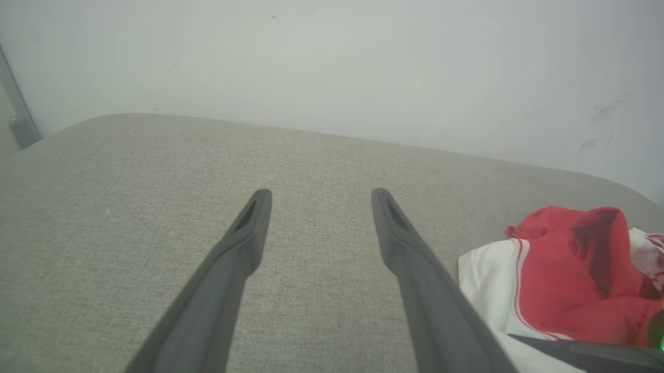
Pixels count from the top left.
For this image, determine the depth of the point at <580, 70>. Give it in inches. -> Roughly 21.7 in.
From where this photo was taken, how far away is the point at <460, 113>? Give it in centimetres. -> It's 60.5 cm away.
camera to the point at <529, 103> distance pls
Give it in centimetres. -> 59.3 cm from the camera.
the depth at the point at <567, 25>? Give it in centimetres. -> Looks like 50.2 cm.
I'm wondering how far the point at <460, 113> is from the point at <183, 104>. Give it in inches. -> 25.8 in or so.
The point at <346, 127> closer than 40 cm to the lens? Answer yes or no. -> no
